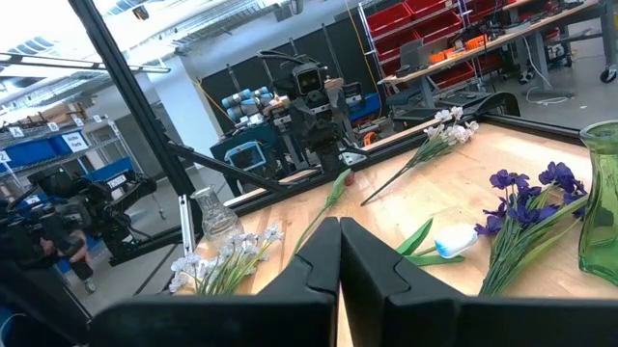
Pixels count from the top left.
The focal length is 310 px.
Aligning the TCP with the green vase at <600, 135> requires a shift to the right.
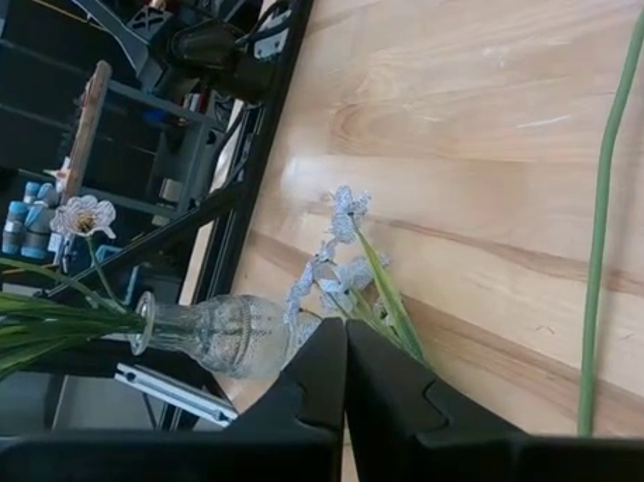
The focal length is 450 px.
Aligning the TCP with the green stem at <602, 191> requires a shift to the right.
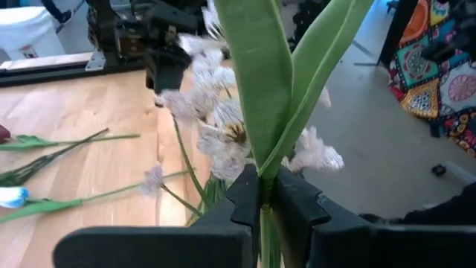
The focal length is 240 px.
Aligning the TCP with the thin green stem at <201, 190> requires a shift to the left.
